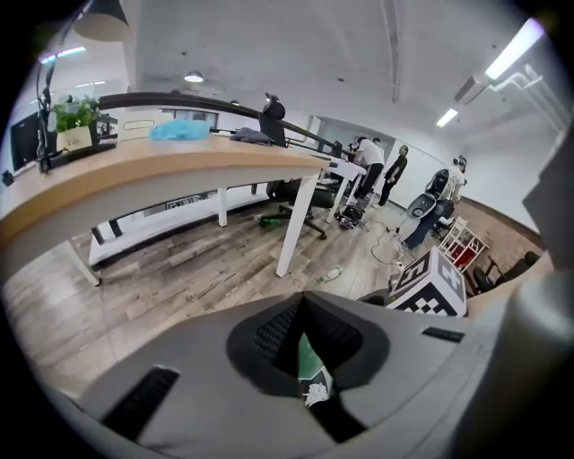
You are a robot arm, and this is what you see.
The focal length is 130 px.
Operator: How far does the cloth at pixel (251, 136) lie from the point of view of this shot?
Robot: 0.409 m
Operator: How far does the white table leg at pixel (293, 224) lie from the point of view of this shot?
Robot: 0.664 m
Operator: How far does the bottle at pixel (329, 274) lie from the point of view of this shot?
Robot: 0.967 m
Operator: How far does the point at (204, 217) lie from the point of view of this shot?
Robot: 1.044 m
